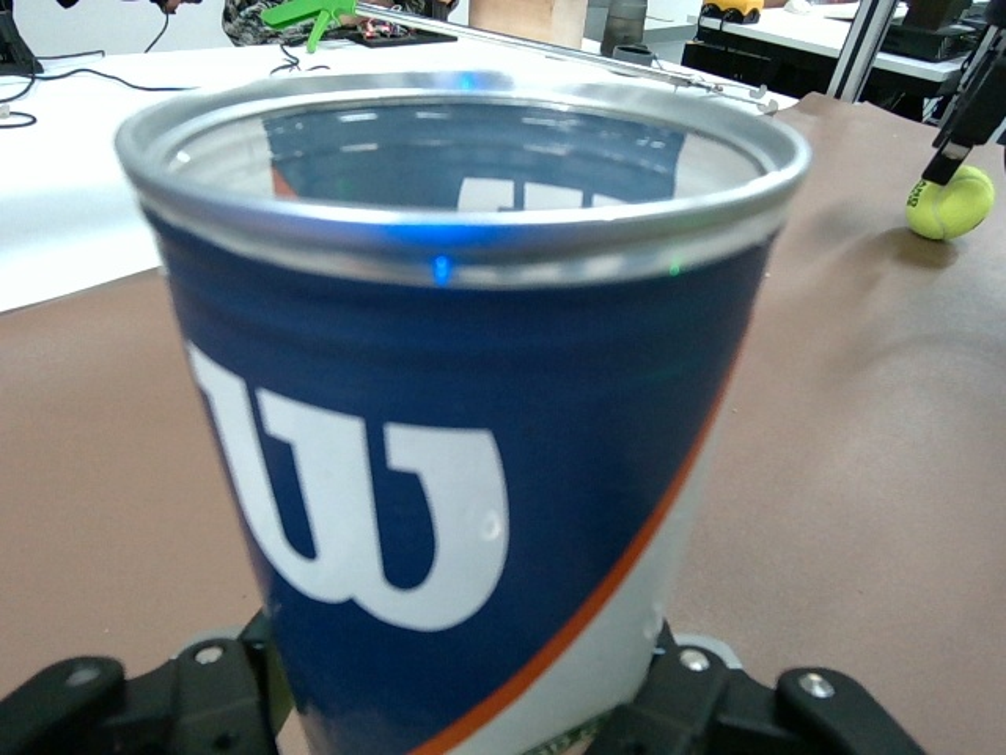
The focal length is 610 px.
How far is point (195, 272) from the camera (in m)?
0.067
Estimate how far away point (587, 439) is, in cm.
7.2
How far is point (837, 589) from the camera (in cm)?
27.0
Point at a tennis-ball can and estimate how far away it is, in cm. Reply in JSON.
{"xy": [462, 290], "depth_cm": 6.0}
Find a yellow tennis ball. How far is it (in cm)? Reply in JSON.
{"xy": [940, 213], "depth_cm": 56.7}
